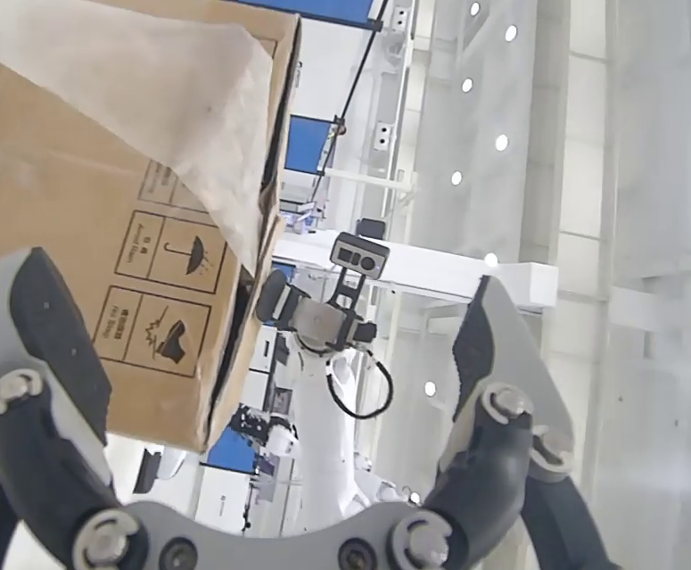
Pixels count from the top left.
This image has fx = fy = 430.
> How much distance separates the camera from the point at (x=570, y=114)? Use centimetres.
About 494.4 centimetres.
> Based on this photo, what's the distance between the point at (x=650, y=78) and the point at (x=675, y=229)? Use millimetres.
I'd say 1536 millimetres.
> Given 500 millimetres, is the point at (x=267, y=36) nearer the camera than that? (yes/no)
yes
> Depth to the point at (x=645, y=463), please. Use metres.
Roughly 4.112 metres.
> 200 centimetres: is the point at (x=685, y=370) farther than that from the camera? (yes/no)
yes
